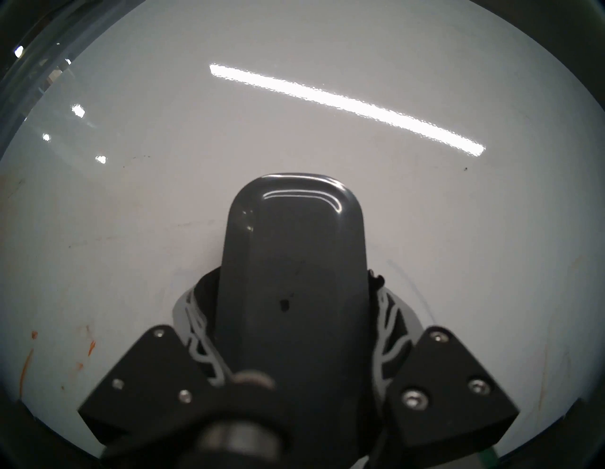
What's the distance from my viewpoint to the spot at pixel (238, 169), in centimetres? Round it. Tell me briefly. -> From the lens, the spot at pixel (238, 169) is about 12 cm away.
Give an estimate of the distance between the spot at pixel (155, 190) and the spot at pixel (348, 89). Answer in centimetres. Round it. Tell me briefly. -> Between the spot at pixel (155, 190) and the spot at pixel (348, 89), the distance is 13 cm.
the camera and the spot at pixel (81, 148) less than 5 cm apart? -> No.
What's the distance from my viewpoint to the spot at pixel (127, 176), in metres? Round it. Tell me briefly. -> The distance from the camera to the spot at pixel (127, 176) is 0.11 m.
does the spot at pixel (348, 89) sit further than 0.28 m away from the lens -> No.
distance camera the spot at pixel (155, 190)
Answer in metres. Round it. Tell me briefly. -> The distance between the lens and the spot at pixel (155, 190) is 0.11 m.
